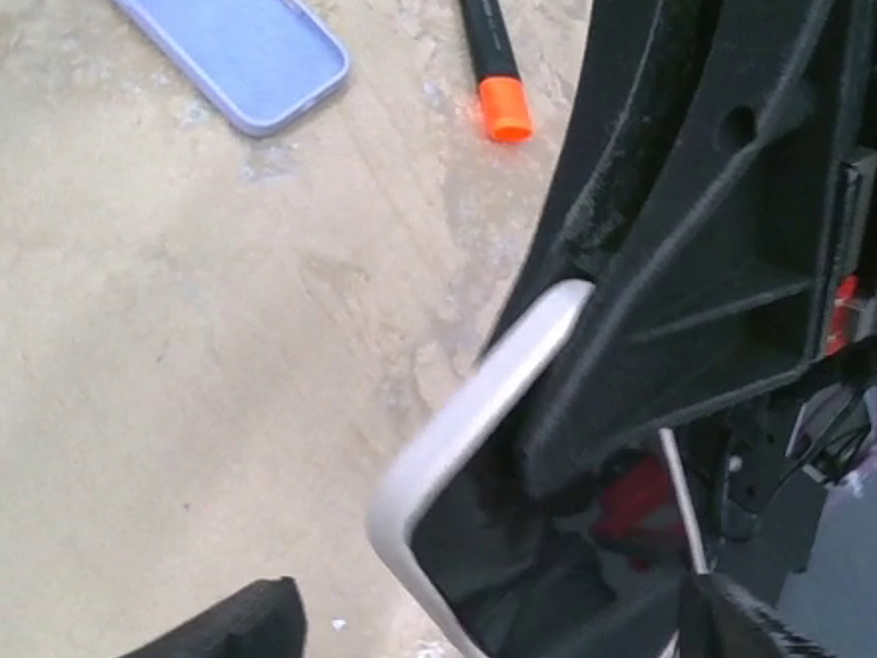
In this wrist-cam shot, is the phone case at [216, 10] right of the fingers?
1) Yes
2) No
2) No
